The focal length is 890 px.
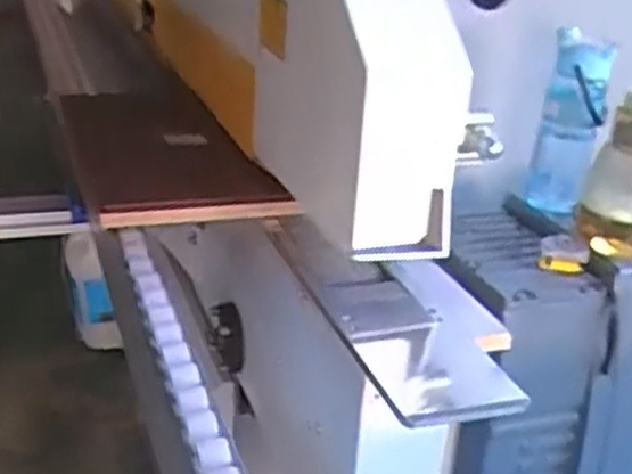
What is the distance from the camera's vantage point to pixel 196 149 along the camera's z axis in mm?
1392

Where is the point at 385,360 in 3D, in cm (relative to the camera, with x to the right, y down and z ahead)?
(7.9, 14.0, 100.7)

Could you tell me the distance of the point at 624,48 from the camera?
1301 mm

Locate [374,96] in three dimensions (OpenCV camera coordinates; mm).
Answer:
(56, -135, 852)

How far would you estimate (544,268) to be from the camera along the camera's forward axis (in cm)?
107.6

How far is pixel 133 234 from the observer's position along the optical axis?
3.602 ft

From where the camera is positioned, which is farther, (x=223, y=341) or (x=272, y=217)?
(x=223, y=341)

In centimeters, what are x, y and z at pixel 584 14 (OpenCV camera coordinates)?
(37.2, -30.9, 122.4)

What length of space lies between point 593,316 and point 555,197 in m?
0.240

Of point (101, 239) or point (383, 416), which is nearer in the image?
point (383, 416)

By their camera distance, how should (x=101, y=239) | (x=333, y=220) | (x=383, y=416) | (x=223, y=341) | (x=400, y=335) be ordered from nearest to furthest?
(x=383, y=416) → (x=400, y=335) → (x=333, y=220) → (x=223, y=341) → (x=101, y=239)

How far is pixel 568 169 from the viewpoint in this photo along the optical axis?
119.2cm

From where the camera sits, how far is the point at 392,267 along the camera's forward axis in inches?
38.32

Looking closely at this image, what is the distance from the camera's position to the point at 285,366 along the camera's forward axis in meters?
1.330

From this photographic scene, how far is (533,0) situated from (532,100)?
6.78 inches

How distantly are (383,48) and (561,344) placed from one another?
16.50 inches

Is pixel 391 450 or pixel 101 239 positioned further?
pixel 101 239

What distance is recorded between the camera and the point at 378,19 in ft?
2.844

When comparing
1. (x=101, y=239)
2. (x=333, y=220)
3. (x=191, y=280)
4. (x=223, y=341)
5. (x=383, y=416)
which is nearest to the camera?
(x=383, y=416)

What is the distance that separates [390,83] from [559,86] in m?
0.402

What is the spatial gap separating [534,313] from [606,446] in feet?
0.730

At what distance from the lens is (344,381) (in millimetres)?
1271

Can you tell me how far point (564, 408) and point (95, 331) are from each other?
1.319m
